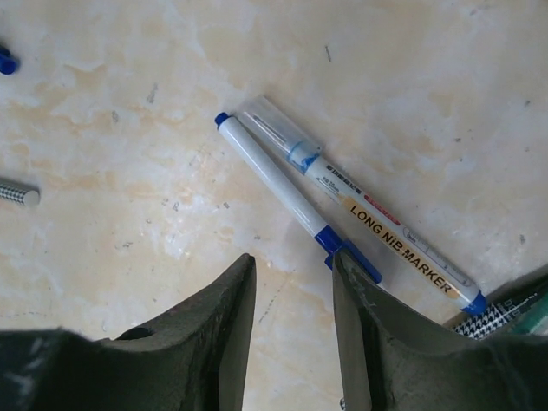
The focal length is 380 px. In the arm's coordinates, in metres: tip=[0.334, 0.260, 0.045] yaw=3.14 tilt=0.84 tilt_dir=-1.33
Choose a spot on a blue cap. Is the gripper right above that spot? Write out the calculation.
Blue cap: at (476, 308)
Spot straight below the gripper: (311, 251)
Offset right in the picture ≈ 0.070 m
Offset up in the picture ≈ -0.019 m
Picture right, in the arm's axes = (cos(yaw), sin(yaw)) = (cos(3.14), sin(3.14)) = (-1.000, 0.002)
Picture up, in the arm's axes = (-sin(yaw), cos(yaw)) = (-0.002, -1.000)
Move = offset right × picture right + offset up × picture up = 0.070 × (-1.000, 0.002) + (-0.019) × (-0.002, -1.000) = (-0.070, 0.019) m
Goal = tip + move = (0.334, 0.260) + (-0.070, 0.019) = (0.264, 0.279) m
Length of the move = √((-0.070)² + 0.019²) = 0.073 m
Lined up (within 0.02 m)? 0.073 ≥ 0.02, so no
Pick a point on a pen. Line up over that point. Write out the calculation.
Pen: at (264, 120)
Spot straight below the gripper: (311, 251)
Offset right in the picture ≈ -0.019 m
Offset up in the picture ≈ 0.059 m
Picture right, in the arm's axes = (cos(yaw), sin(yaw)) = (cos(3.14), sin(3.14)) = (-1.000, 0.002)
Picture up, in the arm's axes = (-sin(yaw), cos(yaw)) = (-0.002, -1.000)
Move = offset right × picture right + offset up × picture up = -0.019 × (-1.000, 0.002) + 0.059 × (-0.002, -1.000) = (0.019, -0.059) m
Goal = tip + move = (0.334, 0.260) + (0.019, -0.059) = (0.353, 0.201) m
Length of the move = √(0.019² + (-0.059)²) = 0.062 m
Lined up before moving (within 0.02 m)? 0.062 ≥ 0.02, so no
